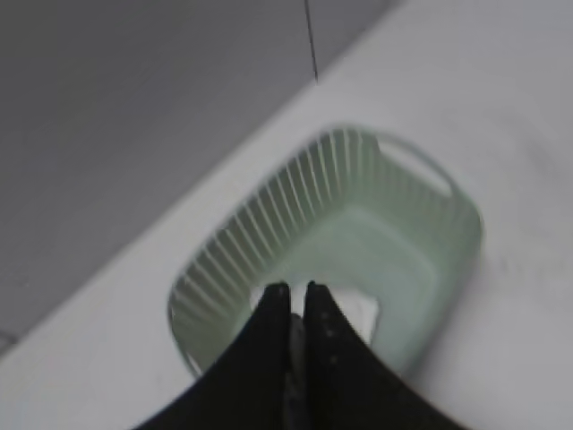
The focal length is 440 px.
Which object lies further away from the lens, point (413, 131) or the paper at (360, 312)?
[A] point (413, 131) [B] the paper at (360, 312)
A
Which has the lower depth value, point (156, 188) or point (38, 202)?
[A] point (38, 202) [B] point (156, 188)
A
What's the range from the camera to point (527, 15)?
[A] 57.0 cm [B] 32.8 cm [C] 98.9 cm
A
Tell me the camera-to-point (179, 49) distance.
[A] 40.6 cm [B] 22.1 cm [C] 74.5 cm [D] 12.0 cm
A
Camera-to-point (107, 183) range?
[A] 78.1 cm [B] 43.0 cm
B
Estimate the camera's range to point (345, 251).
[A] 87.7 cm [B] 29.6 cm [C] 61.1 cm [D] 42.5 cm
D
